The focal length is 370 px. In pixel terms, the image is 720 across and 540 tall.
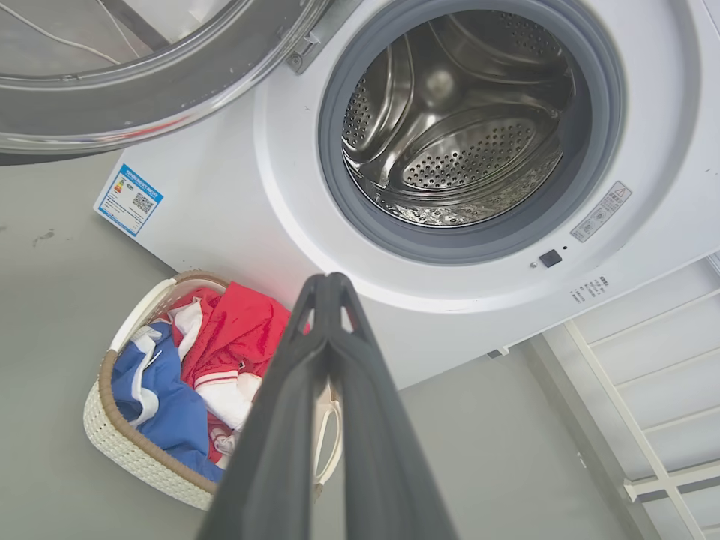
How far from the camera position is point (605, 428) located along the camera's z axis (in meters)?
1.847

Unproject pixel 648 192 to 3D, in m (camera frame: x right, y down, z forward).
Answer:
(0.344, -0.093, 0.442)

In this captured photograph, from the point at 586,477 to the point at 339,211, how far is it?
163.6 centimetres

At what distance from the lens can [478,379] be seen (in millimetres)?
1273

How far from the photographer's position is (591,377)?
6.140 feet

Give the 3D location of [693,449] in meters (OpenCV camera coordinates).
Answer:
(1.469, 0.793, 1.625)

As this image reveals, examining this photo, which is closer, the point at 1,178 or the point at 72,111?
the point at 72,111

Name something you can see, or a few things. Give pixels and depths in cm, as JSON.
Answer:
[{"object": "white rack", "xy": [705, 410], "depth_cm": 159.0}]

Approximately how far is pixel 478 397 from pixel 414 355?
0.675 metres

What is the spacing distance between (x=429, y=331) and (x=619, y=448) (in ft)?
6.022

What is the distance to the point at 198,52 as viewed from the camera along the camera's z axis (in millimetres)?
266

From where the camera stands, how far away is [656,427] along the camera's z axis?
1.675 metres

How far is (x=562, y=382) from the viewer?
1.901 meters

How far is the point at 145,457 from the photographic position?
357mm

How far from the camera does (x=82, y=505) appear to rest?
0.398m

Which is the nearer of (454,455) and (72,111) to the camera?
(72,111)

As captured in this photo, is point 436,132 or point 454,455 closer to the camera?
point 436,132

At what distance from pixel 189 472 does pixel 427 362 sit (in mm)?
413
